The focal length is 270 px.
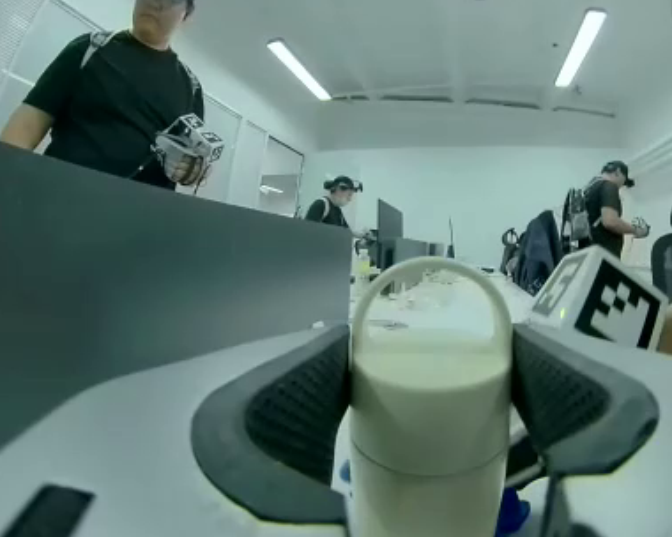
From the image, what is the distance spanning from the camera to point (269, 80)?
3.009 meters

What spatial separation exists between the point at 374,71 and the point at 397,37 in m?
0.797

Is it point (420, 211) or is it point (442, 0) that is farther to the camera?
point (420, 211)

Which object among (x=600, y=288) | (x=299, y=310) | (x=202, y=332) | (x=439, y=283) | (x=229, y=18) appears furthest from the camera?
(x=229, y=18)

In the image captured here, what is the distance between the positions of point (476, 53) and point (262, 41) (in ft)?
8.902

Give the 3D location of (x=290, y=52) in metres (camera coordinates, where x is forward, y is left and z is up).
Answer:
(2.145, 0.591, 2.046)

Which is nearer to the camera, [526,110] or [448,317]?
[448,317]

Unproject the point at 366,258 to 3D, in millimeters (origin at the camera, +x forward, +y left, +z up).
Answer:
(1311, -147, 45)

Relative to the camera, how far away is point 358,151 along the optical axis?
3.956 meters

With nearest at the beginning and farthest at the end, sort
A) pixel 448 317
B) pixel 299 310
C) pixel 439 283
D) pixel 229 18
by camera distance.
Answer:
pixel 299 310 < pixel 448 317 < pixel 439 283 < pixel 229 18

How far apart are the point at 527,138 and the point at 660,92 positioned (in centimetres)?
197.1

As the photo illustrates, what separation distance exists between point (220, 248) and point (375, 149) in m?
3.995

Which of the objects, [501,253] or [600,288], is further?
[501,253]

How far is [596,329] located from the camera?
105 millimetres

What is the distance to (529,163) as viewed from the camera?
282.8cm

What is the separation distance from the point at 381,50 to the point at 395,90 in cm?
74.8

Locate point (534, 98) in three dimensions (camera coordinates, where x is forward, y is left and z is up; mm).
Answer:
(2579, -2801, 2444)

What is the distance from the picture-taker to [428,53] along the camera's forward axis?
2484 millimetres

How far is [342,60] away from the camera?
3046mm

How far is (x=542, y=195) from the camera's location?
2.795m

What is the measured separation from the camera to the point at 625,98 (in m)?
1.735

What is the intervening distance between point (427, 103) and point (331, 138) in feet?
5.572

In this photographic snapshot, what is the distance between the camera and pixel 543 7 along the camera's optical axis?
1189 mm
